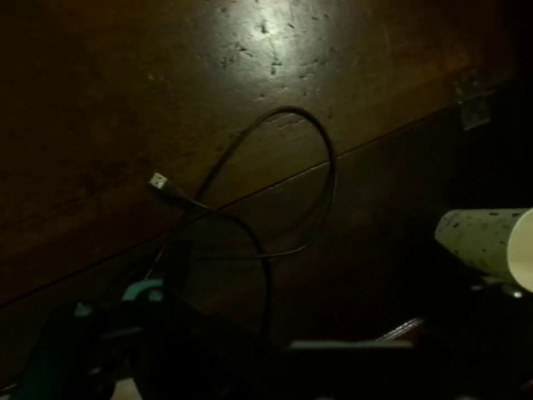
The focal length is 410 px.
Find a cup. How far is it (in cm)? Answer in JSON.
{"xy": [505, 242], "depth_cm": 39.8}
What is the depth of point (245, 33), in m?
0.418
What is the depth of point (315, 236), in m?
0.453
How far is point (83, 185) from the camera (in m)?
0.384
